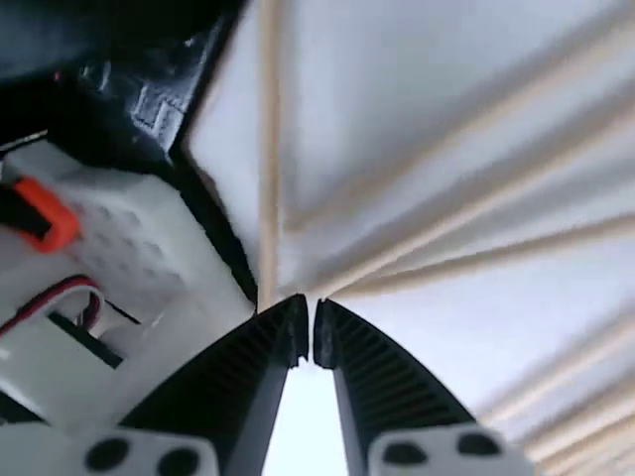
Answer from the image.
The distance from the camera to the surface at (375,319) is 16 centimeters.
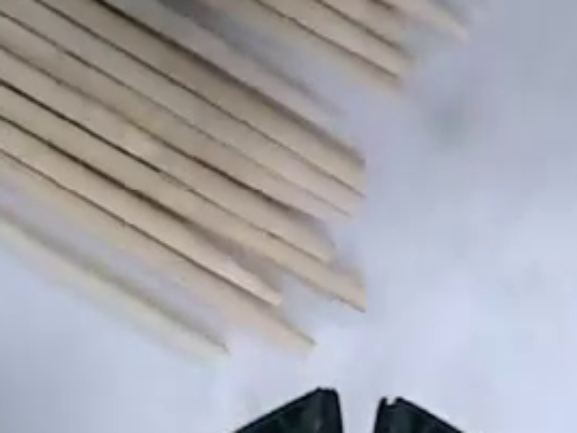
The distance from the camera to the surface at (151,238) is 20 centimeters.
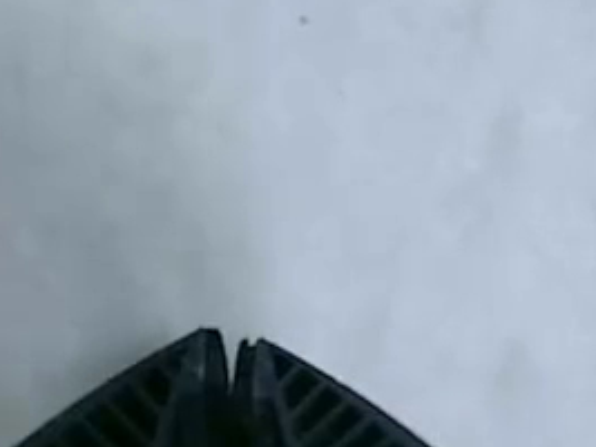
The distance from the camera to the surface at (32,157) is 13 centimeters.
